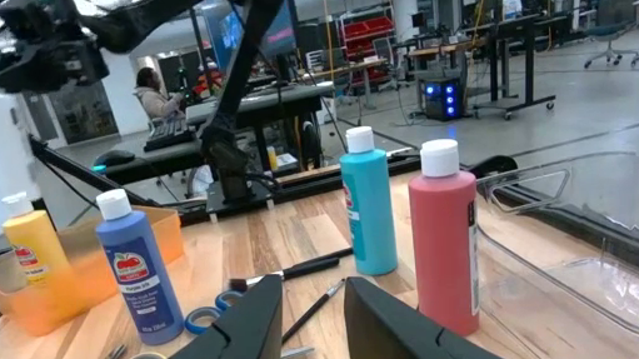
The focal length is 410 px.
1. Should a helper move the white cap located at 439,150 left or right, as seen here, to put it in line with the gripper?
left
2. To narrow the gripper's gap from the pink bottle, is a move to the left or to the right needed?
right
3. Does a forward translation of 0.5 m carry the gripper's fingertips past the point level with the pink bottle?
yep
